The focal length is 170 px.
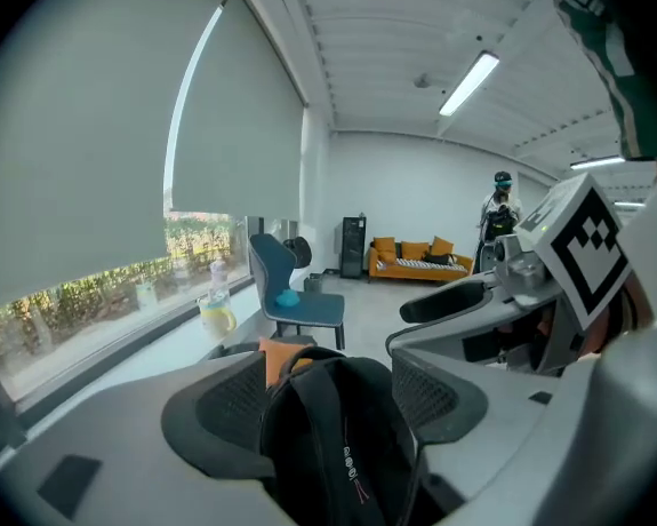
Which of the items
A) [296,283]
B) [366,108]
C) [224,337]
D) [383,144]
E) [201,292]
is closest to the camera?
[224,337]

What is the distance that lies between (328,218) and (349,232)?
66.2 cm

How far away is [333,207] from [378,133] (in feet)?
6.34

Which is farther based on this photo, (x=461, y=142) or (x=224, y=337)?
(x=461, y=142)

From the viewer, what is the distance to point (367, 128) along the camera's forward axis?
303.6cm

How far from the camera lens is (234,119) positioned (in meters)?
0.89

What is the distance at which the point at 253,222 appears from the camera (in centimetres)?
147.5

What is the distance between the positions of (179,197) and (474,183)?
15.836ft

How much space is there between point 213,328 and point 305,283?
151.9 centimetres

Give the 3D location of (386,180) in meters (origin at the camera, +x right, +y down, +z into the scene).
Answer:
(1.203, -1.731, 3.303)

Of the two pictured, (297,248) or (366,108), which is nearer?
(297,248)

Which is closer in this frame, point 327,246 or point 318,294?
point 318,294

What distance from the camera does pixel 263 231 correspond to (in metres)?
1.55

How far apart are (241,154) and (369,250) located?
104.75 inches

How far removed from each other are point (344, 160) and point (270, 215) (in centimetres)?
261.6

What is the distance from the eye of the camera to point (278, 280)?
107.4 centimetres

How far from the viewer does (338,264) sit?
3.76m

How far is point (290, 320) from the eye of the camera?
90.3cm

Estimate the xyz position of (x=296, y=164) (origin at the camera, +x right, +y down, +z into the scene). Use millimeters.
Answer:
(-432, -1331, 2136)

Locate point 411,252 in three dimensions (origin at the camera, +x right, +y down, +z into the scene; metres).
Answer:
(1.670, -0.224, 3.259)

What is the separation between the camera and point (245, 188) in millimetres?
1162

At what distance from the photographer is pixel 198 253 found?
0.99m

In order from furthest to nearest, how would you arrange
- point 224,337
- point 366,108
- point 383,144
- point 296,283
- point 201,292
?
point 383,144 > point 366,108 > point 296,283 > point 201,292 > point 224,337
